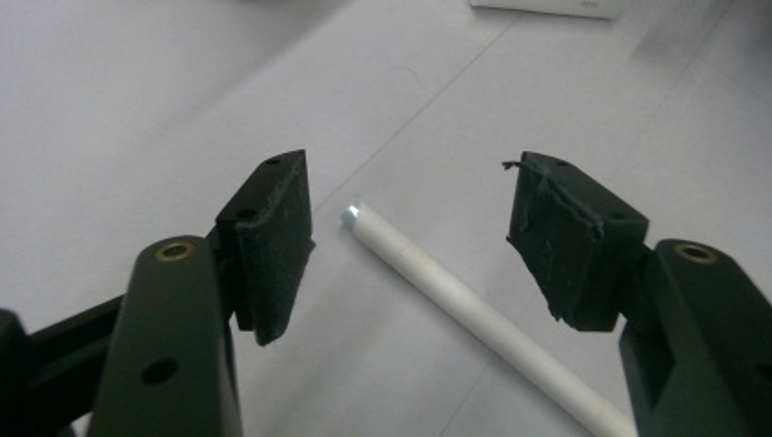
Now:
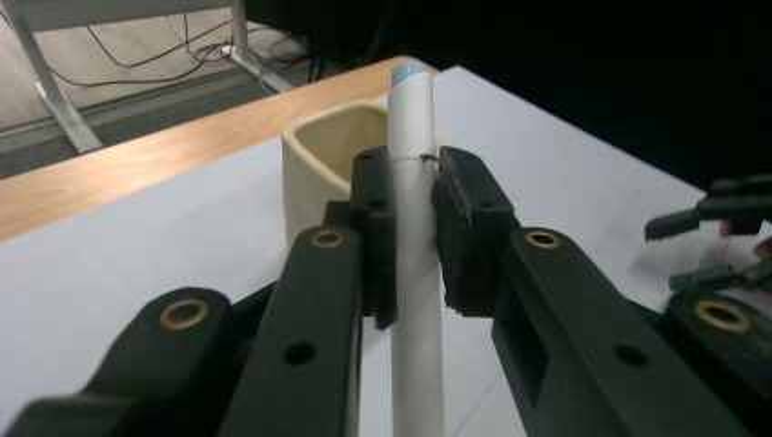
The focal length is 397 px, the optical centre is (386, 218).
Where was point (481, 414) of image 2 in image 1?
[430, 115]
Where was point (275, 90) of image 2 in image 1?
out of view
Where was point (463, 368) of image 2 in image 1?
[410, 69]
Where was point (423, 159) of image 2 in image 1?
moved
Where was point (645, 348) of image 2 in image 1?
on the gripper
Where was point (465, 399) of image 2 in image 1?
[410, 100]
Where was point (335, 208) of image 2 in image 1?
on the gripper
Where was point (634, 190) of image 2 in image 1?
out of view
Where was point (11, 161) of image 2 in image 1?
out of view
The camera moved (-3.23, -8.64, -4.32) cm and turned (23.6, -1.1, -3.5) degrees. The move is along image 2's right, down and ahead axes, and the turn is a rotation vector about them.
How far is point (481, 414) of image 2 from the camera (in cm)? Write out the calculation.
Same point in image 1: (430, 115)
Lens distortion: small
Without the rotation = (430, 115) rotated by (-23.6, 1.1, 3.5) degrees = (438, 284)
Parallax in y = 284 − 414 = -130 px
Pixels from centre = 284 − 218 = 66 px
Depth = (focal length × move down − pixels from centre × move ahead) ÷ parallax = (397 × (-8.64) − 66 × (-4.32)) ÷ (-130) = (-3430.08 − (-285.12)) ÷ (-130) = -3144.96 ÷ (-130) = 24.2 cm
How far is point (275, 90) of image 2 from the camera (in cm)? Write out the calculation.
Same point in image 1: out of view, so can't triangulate
Depth ≈ 162.5 cm
